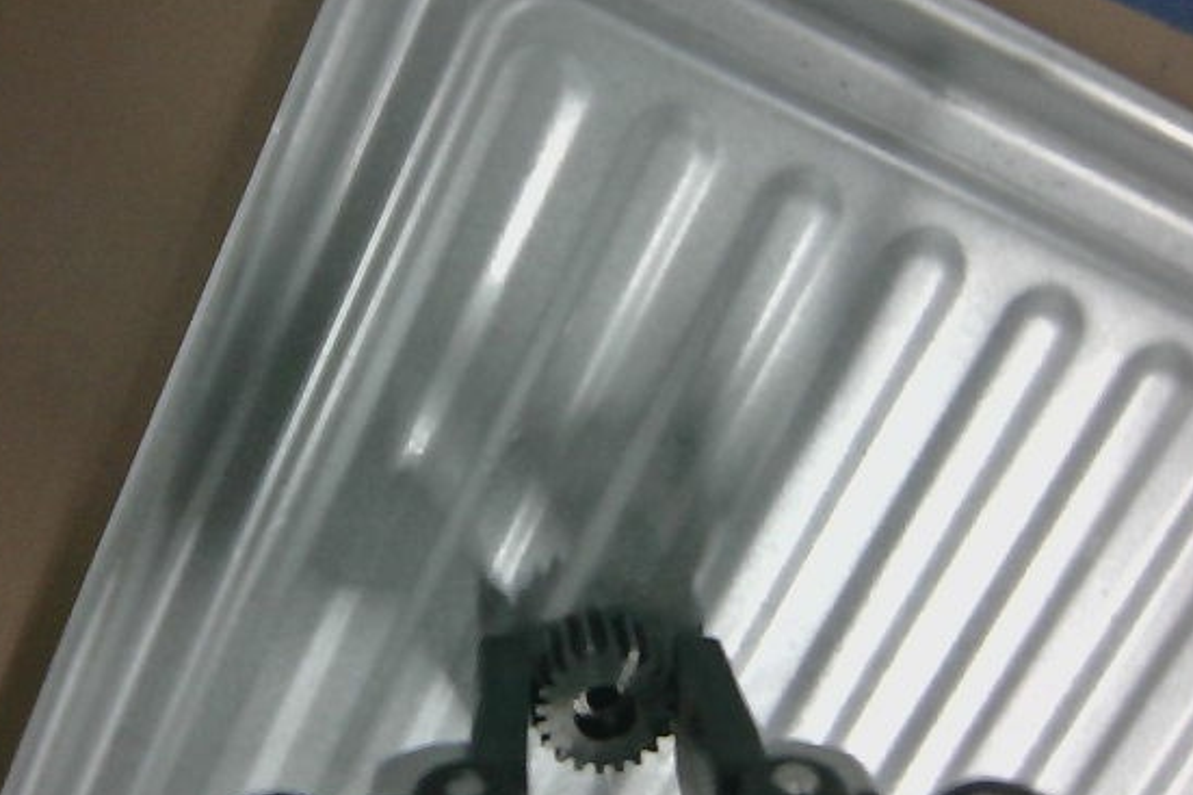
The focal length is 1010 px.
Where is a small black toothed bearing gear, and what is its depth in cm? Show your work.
Location: (600, 668)
Endpoints: (604, 611), (604, 767)
Span in the image = 767 - 611 = 156 px
True span ≈ 2.2 cm
Depth = focal length * true span / span in the image = 1010 * 2.2 / 156 = 14.2 cm
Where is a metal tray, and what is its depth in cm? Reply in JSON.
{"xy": [687, 267], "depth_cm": 14.4}
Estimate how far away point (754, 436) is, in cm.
14.9
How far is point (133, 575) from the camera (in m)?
0.151
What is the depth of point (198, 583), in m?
0.152
